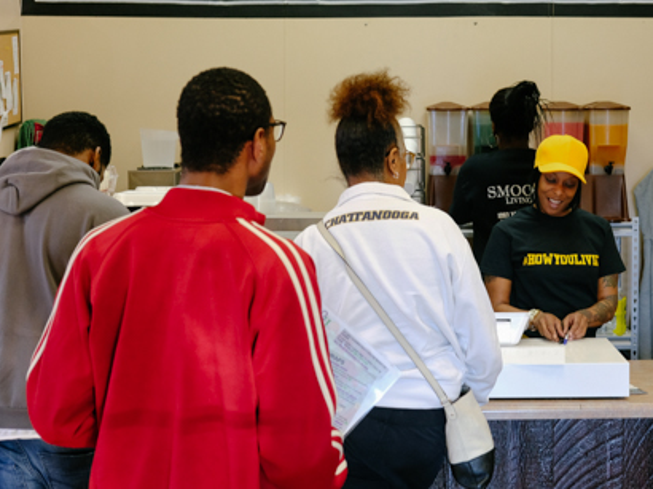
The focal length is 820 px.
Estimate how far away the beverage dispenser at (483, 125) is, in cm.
393.9
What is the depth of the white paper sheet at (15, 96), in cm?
401.6
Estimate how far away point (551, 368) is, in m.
2.170
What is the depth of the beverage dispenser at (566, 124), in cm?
396.7
